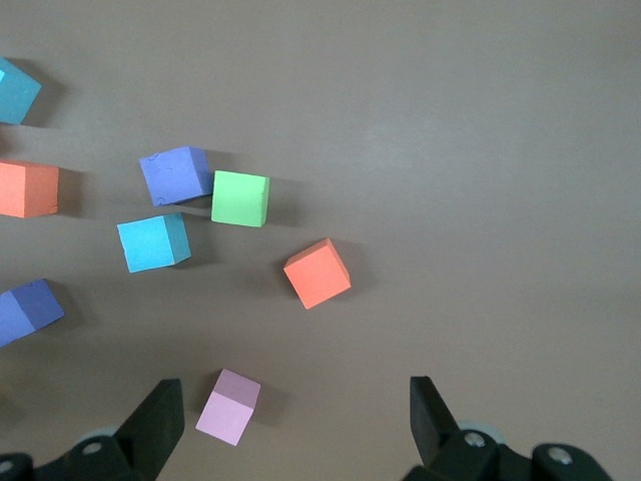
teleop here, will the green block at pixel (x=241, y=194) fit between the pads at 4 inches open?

Yes

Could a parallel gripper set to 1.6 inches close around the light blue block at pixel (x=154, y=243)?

No

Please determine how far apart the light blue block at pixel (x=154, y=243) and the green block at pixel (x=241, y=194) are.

4.8 inches

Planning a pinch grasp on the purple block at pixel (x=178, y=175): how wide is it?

2.9 inches

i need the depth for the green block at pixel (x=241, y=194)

17.9 inches

